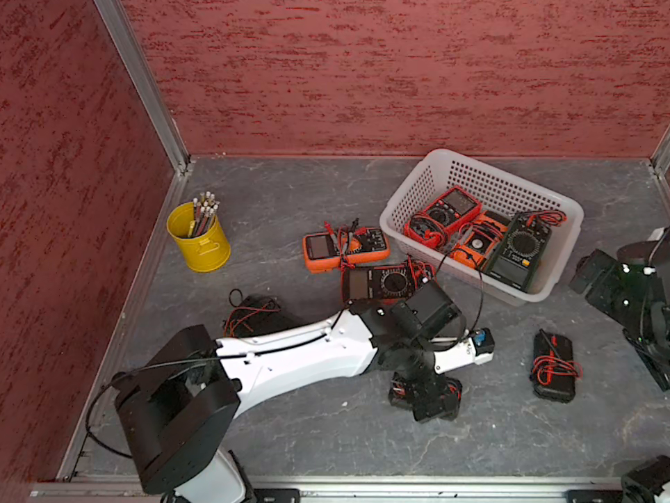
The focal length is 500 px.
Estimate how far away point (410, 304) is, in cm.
66.7
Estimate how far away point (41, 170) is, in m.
0.79
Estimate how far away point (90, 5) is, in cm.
91.6
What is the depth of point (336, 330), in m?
0.56
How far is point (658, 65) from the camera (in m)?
1.07
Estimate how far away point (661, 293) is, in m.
0.53
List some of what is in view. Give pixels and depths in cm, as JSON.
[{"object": "pens in cup", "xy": [206, 204], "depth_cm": 91.2}]
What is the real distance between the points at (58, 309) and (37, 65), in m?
0.39
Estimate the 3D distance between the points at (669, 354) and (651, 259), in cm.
9.6
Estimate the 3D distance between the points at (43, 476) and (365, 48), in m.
0.93
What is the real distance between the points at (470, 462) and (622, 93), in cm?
82.8
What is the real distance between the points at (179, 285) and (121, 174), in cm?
25.3
